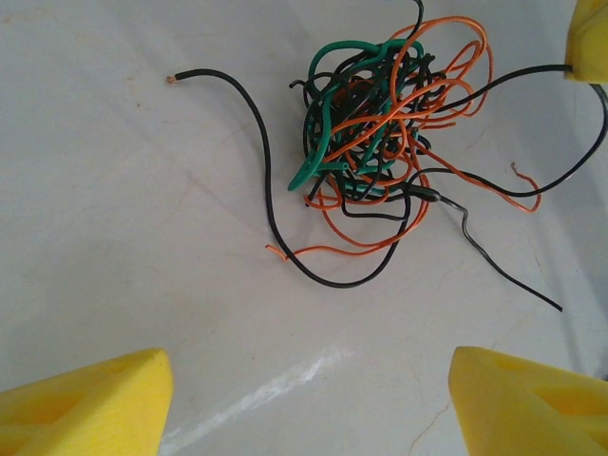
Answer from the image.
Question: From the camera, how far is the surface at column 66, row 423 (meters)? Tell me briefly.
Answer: The surface at column 66, row 423 has a depth from the camera of 0.061 m.

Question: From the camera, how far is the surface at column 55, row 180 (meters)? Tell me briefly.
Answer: The surface at column 55, row 180 has a depth from the camera of 0.136 m.

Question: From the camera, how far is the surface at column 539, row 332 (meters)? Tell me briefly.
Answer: The surface at column 539, row 332 has a depth from the camera of 0.272 m.

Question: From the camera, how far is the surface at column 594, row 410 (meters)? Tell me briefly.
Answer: The surface at column 594, row 410 has a depth from the camera of 0.064 m.

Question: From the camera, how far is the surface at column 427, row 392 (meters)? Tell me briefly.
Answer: The surface at column 427, row 392 has a depth from the camera of 0.214 m.

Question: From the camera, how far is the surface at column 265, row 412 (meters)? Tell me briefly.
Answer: The surface at column 265, row 412 has a depth from the camera of 0.166 m.

